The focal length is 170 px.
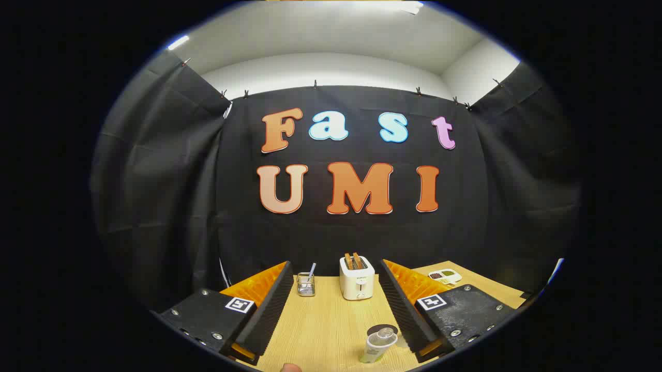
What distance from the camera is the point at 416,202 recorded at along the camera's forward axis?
2.768 ft

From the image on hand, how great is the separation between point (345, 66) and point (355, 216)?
134.2cm

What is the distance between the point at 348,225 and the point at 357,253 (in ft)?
0.59

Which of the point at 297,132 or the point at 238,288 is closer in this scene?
the point at 238,288

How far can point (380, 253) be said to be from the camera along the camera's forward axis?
0.81 meters

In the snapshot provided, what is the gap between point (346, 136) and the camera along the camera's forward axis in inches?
34.26

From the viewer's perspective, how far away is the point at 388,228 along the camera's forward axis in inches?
32.58

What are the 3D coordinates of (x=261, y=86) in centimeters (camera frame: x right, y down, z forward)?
(-57.7, -96.5, 98.6)

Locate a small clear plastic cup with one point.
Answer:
(381, 338)

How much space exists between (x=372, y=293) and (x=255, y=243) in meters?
0.66

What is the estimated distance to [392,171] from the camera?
0.85 meters

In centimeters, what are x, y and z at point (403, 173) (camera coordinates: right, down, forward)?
(36.7, -11.6, 85.4)

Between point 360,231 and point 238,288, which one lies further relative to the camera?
point 360,231

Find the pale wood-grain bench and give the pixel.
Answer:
[320, 325]

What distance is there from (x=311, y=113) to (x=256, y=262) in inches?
40.83

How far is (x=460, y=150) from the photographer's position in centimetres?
88.8

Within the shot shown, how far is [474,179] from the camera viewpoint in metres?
0.87

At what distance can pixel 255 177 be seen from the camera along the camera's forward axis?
0.85 meters
